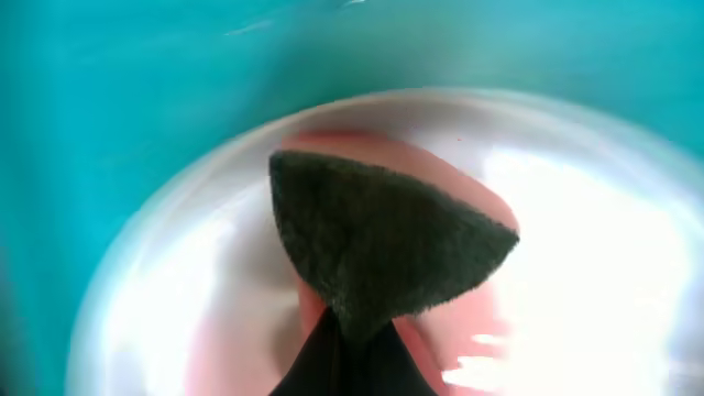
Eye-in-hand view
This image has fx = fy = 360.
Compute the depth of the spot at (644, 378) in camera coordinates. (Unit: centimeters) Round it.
11

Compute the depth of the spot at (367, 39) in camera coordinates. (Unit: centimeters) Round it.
10

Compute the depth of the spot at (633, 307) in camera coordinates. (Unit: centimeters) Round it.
10

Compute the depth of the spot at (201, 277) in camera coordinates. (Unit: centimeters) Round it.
11

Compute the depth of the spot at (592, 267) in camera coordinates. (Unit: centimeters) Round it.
10

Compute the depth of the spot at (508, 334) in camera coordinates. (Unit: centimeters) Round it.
11

